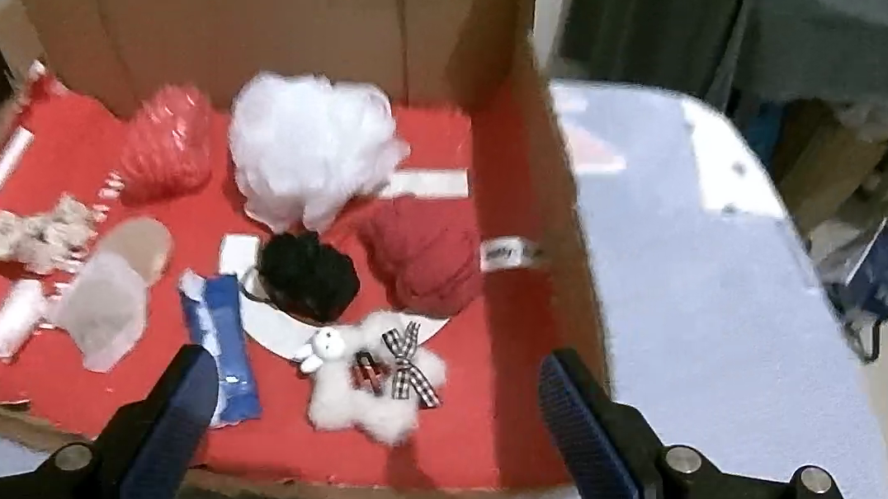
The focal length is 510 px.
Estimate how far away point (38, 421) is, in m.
0.193
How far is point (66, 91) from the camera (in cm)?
34.6
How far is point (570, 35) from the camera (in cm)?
123.3
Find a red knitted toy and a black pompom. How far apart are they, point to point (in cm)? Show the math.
Red knitted toy: at (422, 247), depth ~ 23.0 cm
Black pompom: at (312, 280), depth ~ 22.9 cm
Gap in the image plane ~ 5.2 cm
Depth gap = 23.0 - 22.9 = 0.1 cm
Total distance = sqrt(gap in the image plane**2 + depth gap**2) = sqrt(5.2**2 + 0.1**2) = 5.2 cm
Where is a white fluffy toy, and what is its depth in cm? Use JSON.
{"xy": [339, 407], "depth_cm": 20.1}
